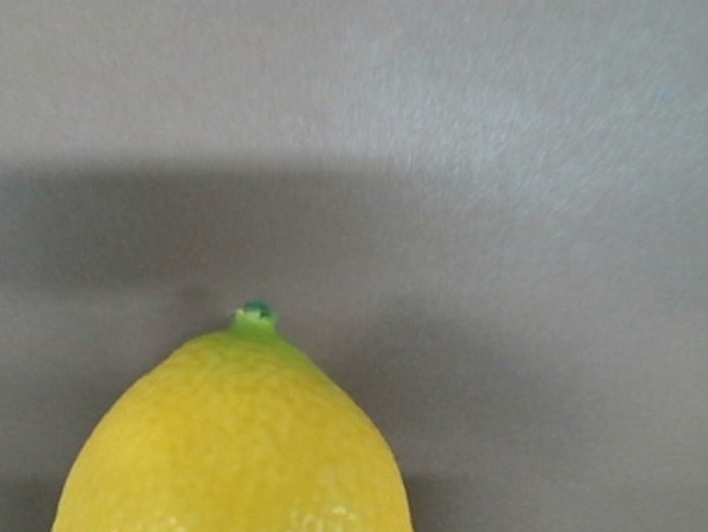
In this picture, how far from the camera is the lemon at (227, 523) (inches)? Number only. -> 4.2
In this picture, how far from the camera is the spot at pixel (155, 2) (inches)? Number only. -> 6.5
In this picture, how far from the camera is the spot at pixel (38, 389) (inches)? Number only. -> 6.9
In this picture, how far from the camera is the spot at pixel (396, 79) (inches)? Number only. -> 6.7
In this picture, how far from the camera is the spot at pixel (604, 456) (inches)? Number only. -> 7.2
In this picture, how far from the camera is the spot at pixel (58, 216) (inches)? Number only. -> 6.7
